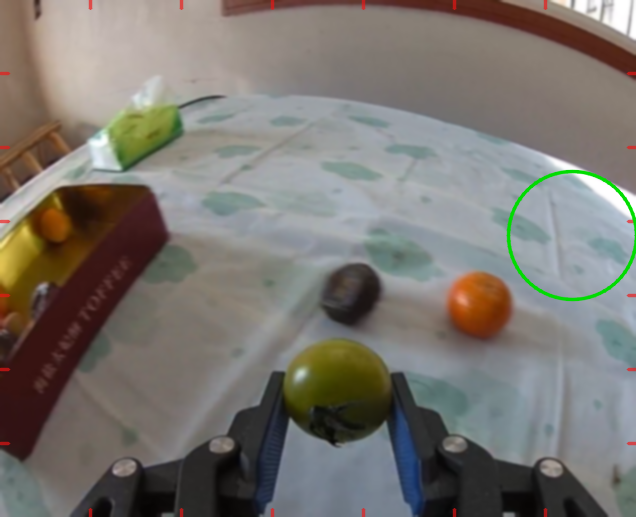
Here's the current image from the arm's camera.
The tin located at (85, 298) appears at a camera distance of 7.3 inches.
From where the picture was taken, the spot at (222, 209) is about 11.8 inches away.
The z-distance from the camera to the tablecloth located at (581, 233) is 10.8 inches.
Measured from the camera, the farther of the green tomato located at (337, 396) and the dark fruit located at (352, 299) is the dark fruit.
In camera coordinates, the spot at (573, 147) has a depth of 24.8 inches.
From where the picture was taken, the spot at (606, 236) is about 10.8 inches away.
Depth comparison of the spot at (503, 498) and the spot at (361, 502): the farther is the spot at (361, 502).
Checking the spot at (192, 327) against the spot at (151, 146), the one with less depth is the spot at (192, 327).
